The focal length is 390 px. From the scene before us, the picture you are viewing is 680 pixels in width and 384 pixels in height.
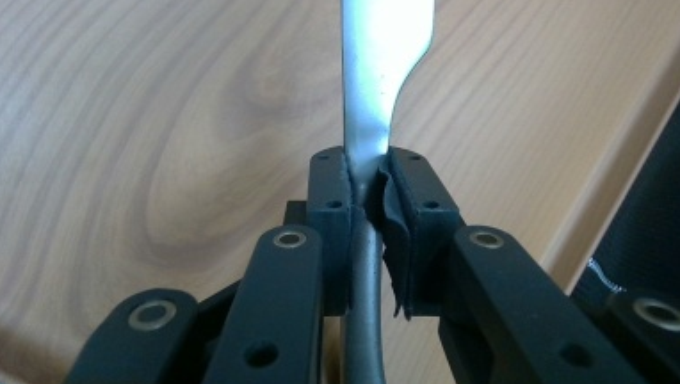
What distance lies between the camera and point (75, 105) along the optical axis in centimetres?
11.5

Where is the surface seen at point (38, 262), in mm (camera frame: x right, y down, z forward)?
(-89, 21, 112)

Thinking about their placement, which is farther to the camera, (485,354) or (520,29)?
(520,29)

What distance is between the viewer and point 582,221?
6.89 inches

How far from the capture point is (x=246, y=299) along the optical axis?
59 mm

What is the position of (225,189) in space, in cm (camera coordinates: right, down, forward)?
(-3.9, -0.1, 13.0)

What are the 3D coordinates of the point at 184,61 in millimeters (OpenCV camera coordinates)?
(-50, -42, 125)

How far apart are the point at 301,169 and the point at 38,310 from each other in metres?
0.091

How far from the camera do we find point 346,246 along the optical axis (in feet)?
0.263

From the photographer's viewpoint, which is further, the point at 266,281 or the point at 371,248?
the point at 371,248

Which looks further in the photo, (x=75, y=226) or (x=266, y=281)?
(x=75, y=226)

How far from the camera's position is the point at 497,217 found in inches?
6.54

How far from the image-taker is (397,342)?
0.501 feet

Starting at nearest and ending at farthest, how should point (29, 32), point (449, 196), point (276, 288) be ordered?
point (276, 288) < point (449, 196) < point (29, 32)

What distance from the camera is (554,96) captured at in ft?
0.574

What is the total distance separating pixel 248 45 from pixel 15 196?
84 millimetres

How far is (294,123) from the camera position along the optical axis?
0.137 meters

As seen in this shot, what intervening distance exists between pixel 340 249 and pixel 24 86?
0.105m

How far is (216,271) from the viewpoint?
0.424 ft

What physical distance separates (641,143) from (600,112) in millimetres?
24

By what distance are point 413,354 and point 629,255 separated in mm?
154

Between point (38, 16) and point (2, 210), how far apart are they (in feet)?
0.187

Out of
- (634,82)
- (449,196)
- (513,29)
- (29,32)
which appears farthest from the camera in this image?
(634,82)
